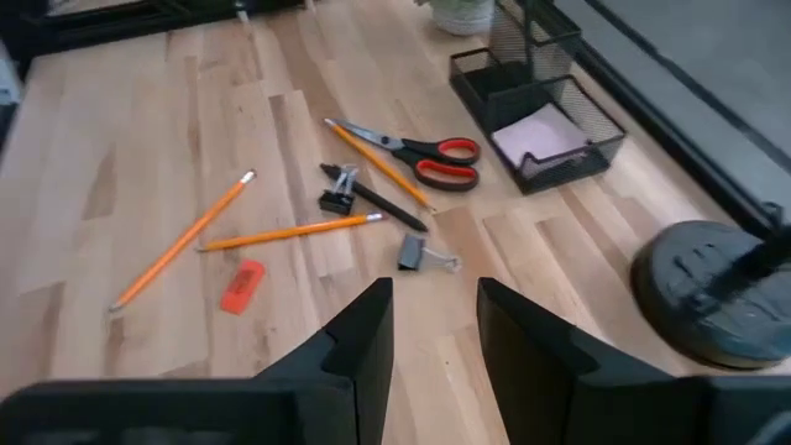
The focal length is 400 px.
If the robot grabbed at the view's centre and missed the black organizer at (528, 45), which way should the next attempt move, left or right? Format: JSON
Answer: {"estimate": "right"}
Which side, left or right, should the arm veer to deliberately nudge the black organizer at (528, 45)? Format: JSON
Answer: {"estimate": "right"}
